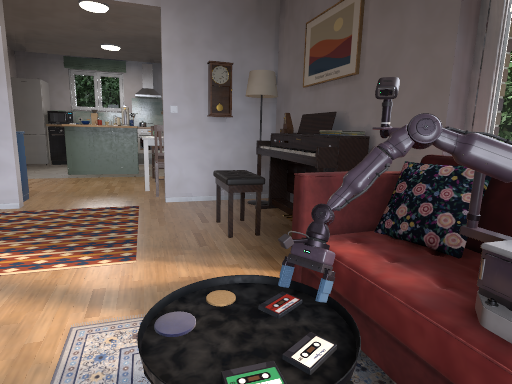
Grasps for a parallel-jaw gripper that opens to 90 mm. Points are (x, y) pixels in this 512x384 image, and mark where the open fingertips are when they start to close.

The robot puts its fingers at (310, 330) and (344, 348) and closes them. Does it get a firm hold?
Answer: No

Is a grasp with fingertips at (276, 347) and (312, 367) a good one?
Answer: No

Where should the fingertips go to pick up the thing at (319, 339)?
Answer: [[292, 344], [329, 364]]

